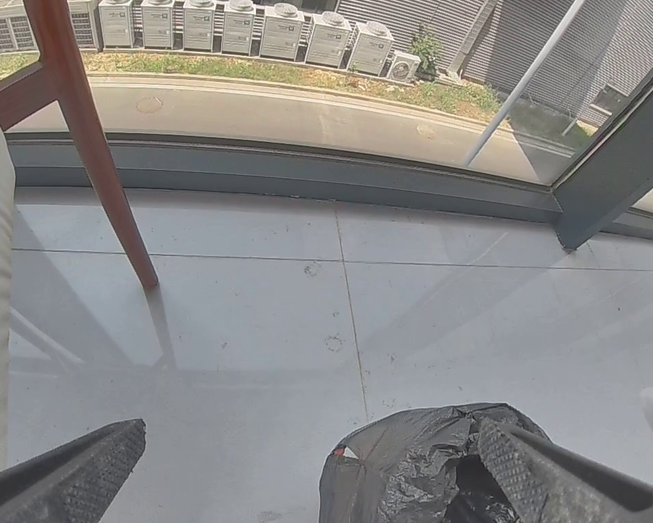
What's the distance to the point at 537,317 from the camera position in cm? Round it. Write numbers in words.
Seventy-one centimetres.

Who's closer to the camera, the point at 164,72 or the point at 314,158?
The point at 164,72.

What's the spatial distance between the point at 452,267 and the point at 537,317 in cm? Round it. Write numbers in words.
Twenty-three centimetres.

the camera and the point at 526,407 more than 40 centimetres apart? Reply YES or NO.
YES.

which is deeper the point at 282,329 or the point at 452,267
The point at 452,267.

